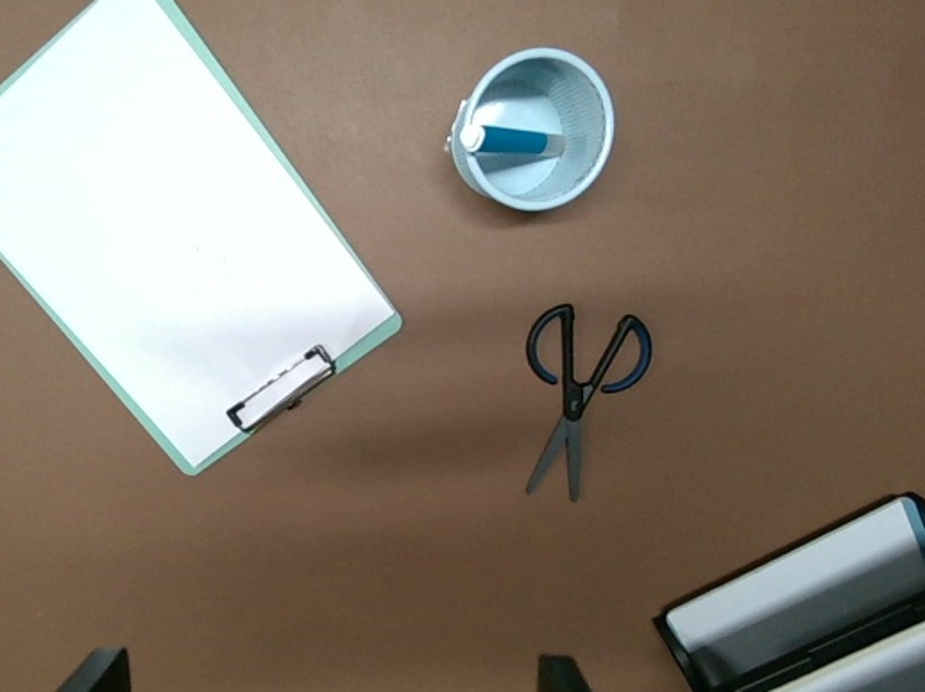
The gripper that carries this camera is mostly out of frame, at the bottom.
The gripper needs to line up with the blue marker; what side-to-side move does that take?
Options: left: 7 cm | right: 7 cm
Answer: right: 7 cm
Wrist camera view: which way, up or down, to aim the gripper at the blue marker?
Options: up | down
Answer: up
Suppose you drive the end effector forward by 16 cm. Would you still come up short of the blue marker?
Options: Yes | No
Answer: Yes
